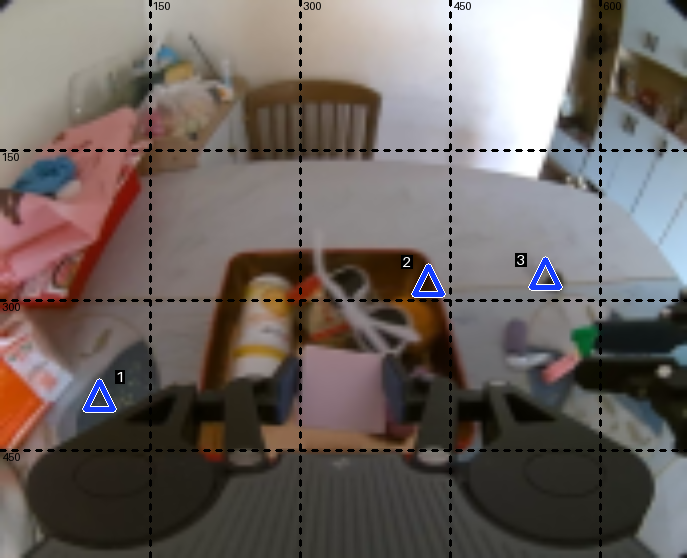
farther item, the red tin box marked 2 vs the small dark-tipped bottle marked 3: small dark-tipped bottle
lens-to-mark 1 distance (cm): 23.5
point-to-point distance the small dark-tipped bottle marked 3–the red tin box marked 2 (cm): 19.7
